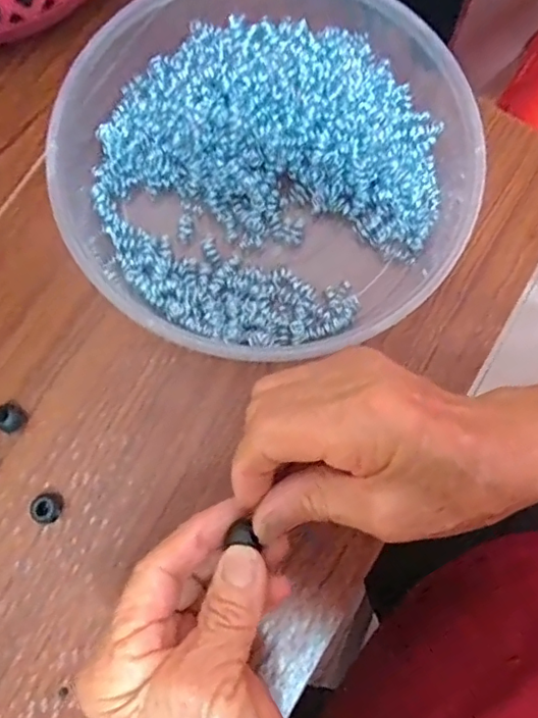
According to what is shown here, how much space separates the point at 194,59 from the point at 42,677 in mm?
348

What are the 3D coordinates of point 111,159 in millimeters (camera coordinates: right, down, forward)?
(-91, -115, 343)

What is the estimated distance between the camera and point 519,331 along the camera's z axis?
0.942 meters

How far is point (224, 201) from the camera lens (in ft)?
1.117

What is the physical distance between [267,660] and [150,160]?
28.1cm

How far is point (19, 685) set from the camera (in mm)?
290

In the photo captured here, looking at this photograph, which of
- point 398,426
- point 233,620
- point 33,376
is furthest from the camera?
point 33,376

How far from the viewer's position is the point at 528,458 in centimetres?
20.9

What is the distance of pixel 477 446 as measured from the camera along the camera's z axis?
0.201 meters

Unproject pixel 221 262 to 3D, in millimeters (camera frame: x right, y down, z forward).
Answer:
(-27, -55, 336)

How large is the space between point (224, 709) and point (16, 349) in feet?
0.756

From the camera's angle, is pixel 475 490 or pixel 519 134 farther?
pixel 519 134

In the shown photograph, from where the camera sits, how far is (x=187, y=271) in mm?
330

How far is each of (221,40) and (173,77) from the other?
37mm

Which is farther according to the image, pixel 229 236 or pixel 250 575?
pixel 229 236

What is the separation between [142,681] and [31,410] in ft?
0.574

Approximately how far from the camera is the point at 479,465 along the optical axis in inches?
7.86

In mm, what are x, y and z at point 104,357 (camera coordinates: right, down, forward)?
(-94, -1, 336)

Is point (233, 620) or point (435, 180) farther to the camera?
point (435, 180)

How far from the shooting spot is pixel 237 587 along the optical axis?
223 mm

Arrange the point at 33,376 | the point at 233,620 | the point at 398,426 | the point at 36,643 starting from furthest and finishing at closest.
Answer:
the point at 33,376
the point at 36,643
the point at 233,620
the point at 398,426

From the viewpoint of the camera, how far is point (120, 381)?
33.2cm

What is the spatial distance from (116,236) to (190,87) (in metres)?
0.093
